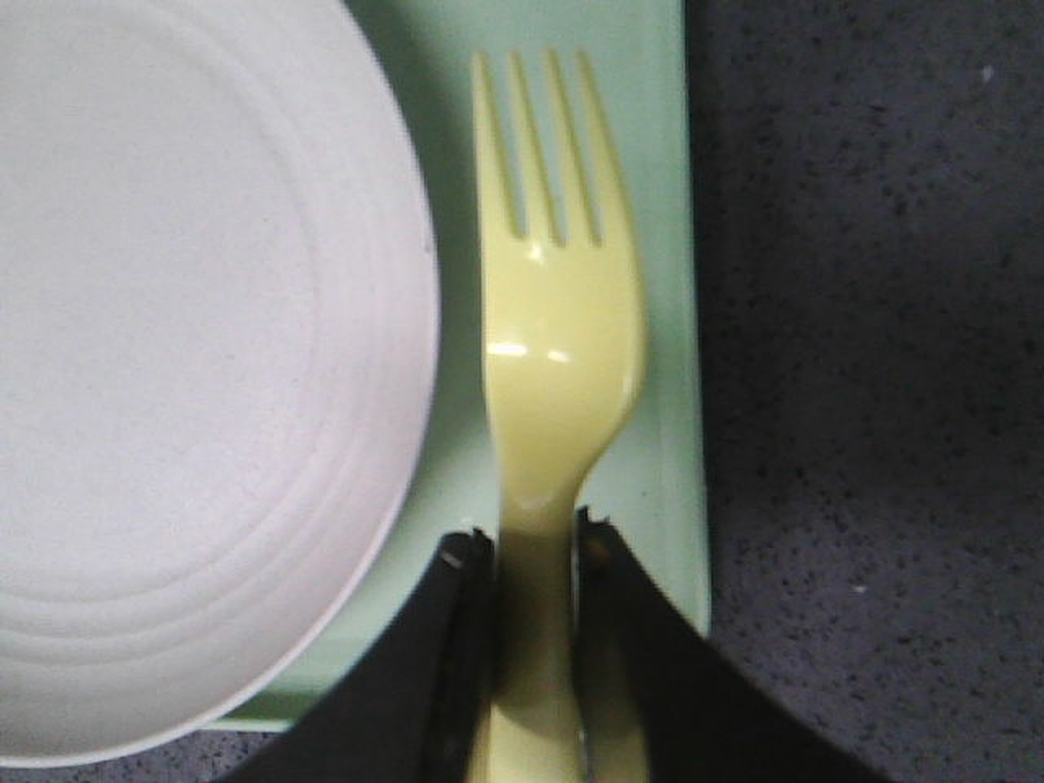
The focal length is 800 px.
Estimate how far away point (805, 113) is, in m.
0.19
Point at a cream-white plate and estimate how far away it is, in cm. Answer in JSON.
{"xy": [219, 286], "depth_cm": 20.9}
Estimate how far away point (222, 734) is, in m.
0.22
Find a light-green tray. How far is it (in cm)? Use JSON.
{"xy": [646, 482], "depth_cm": 19.8}
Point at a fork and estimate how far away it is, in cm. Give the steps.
Position in the image: (563, 297)
Edges: (488, 416), (627, 416)
Size in the image = 627 - 488 = 139 px
Real size: about 2.0 cm
Distance from the camera = focal length * real size / size in the image = 800 * 2.0 / 139 = 11.5 cm
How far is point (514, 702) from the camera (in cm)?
10.4
